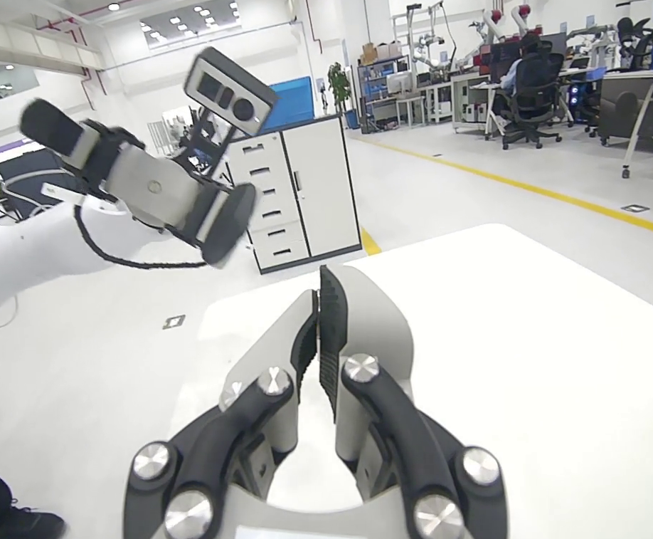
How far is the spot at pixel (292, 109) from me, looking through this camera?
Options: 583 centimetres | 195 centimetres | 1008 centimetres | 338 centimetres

195 centimetres

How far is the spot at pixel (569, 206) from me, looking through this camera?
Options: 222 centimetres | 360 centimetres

222 centimetres

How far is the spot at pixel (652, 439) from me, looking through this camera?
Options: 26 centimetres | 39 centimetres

26 centimetres

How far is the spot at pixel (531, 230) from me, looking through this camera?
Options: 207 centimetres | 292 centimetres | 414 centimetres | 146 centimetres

207 centimetres

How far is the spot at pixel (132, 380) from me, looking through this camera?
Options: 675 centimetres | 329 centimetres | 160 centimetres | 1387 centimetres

160 centimetres

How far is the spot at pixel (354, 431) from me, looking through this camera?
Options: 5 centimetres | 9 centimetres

9 centimetres

